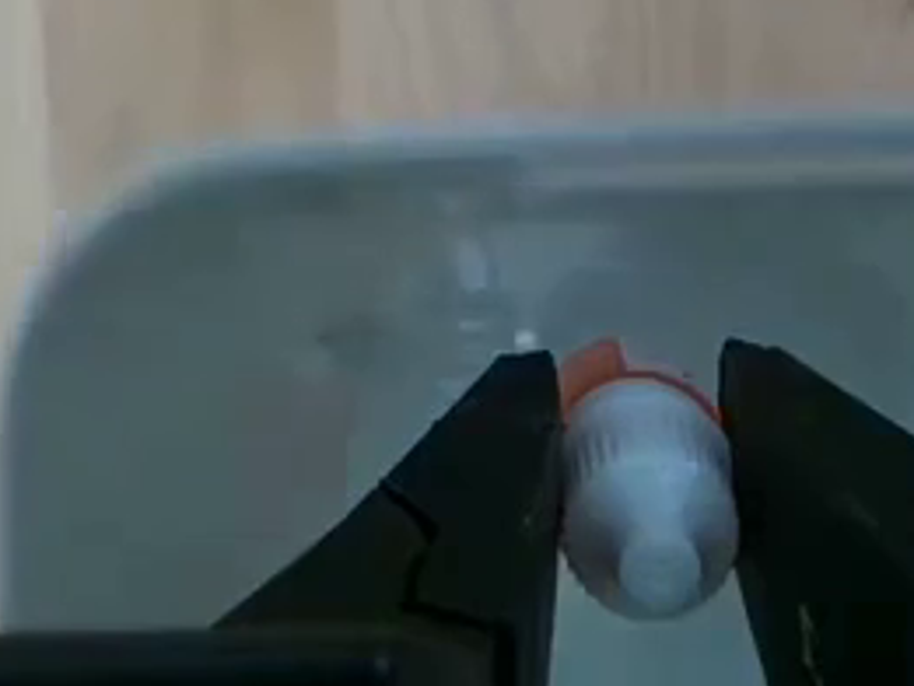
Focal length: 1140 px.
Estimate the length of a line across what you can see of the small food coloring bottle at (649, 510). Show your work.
Real size ~ 2.1 cm
Edge pixels: (649, 372), (649, 621)
Apparent size = 621 - 372 = 249 px
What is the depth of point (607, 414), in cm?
9.4
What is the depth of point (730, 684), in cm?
15.7
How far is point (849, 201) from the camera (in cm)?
14.9
